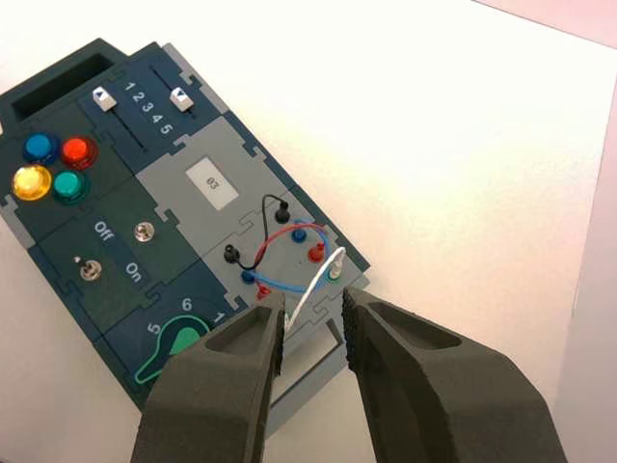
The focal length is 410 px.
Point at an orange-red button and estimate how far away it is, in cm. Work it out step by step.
Location: (78, 156)
Opposite edges: (62, 153), (96, 153)
Size in pixels = 96 - 62 = 34 px
Actual size ≈ 2.9 cm
Distance = focal length · actual size / size in pixels = 410 · 2.9 / 34 = 35.0 cm
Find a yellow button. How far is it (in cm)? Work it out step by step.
Location: (33, 177)
Opposite edges: (32, 165), (32, 200)
Size in pixels = 200 - 165 = 35 px
Actual size ≈ 3.1 cm
Distance = focal length · actual size / size in pixels = 410 · 3.1 / 35 = 36.3 cm
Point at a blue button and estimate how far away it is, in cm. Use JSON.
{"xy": [39, 149], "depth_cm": 36.6}
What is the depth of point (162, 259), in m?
0.354
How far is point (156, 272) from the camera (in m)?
0.350
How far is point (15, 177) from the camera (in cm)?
35.7
